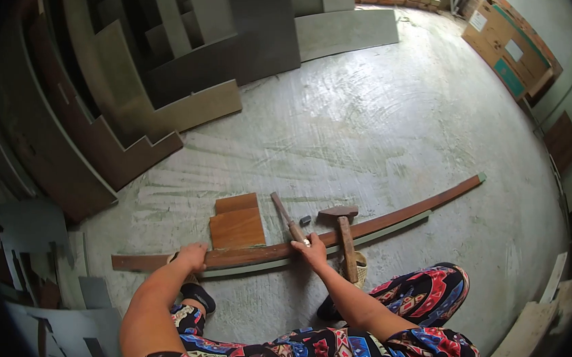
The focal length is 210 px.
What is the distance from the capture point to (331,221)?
65.7 centimetres

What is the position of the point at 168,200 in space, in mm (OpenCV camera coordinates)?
(-427, 87, 676)

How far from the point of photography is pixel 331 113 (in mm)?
779

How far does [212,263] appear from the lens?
594mm

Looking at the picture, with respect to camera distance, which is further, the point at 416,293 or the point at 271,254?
the point at 271,254

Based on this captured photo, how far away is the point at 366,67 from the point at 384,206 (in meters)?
0.67

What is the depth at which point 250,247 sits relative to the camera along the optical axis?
0.62 meters

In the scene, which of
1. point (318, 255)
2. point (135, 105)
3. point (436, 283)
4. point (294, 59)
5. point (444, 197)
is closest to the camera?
point (436, 283)

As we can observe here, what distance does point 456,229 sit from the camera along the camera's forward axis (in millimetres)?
636

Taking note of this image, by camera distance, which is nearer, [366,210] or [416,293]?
[416,293]

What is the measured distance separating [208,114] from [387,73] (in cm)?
86.6

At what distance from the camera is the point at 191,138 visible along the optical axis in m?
0.75

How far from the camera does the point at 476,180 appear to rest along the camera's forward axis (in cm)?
68.1

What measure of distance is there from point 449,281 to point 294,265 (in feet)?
1.46

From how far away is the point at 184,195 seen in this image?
0.68m

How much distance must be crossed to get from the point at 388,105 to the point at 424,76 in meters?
0.41

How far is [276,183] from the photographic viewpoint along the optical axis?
690 millimetres

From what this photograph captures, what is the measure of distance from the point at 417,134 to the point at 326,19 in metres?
0.69

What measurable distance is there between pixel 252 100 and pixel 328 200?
0.49 m

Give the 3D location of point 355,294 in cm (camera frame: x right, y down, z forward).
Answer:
(14.1, 24.5, 37.0)

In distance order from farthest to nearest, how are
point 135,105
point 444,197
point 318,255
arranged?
point 444,197 → point 135,105 → point 318,255

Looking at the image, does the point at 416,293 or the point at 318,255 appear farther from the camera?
the point at 318,255

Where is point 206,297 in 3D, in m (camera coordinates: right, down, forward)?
(-0.247, 0.376, 0.539)
